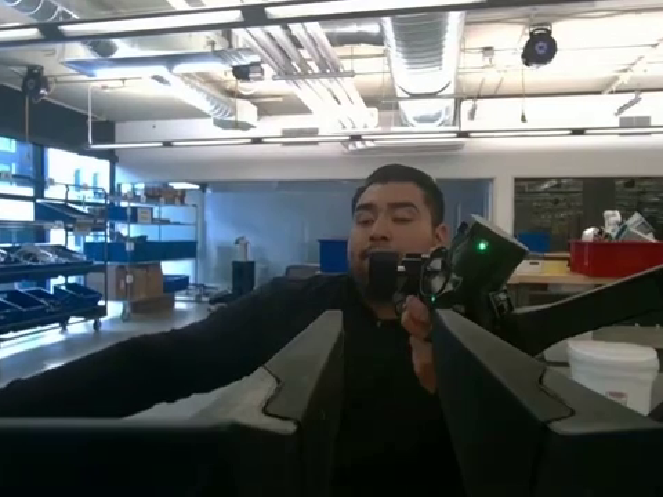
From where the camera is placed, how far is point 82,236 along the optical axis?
15.880ft

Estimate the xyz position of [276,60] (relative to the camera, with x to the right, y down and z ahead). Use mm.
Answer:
(-418, -1458, 3490)

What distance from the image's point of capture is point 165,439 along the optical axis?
0.035 meters

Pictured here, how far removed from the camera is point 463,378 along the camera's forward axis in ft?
0.273

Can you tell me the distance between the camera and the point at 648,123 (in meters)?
4.446

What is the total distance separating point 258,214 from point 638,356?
404.2 centimetres

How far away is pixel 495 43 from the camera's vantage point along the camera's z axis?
3.748 m

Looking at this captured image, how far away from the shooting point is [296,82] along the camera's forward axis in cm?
390.2

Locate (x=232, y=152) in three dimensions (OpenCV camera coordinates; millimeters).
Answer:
(-1152, -1126, 5326)

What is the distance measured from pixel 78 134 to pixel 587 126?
5.536 meters

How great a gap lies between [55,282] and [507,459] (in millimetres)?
5182

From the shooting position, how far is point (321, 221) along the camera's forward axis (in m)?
5.220

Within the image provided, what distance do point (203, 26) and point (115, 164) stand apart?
3.604 meters

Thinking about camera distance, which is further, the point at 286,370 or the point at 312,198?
the point at 312,198

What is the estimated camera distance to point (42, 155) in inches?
187.81

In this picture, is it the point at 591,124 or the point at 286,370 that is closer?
the point at 286,370

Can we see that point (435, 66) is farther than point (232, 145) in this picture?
No
